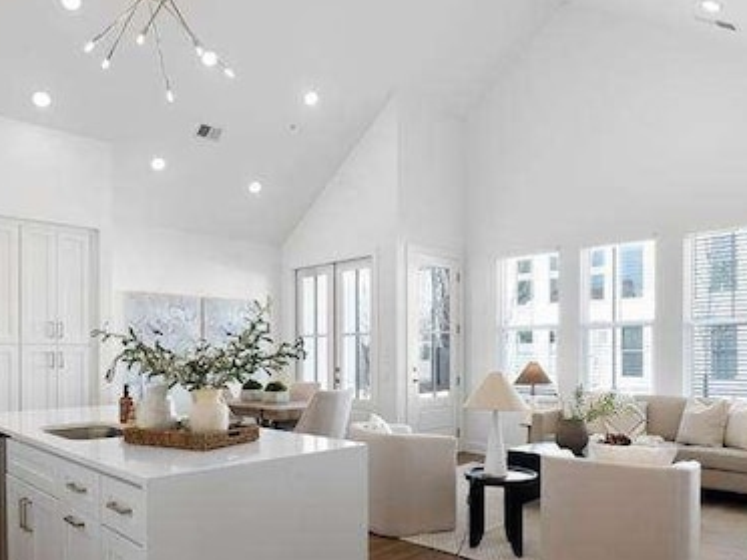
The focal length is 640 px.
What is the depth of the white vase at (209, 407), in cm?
260.0
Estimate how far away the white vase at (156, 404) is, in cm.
278.3
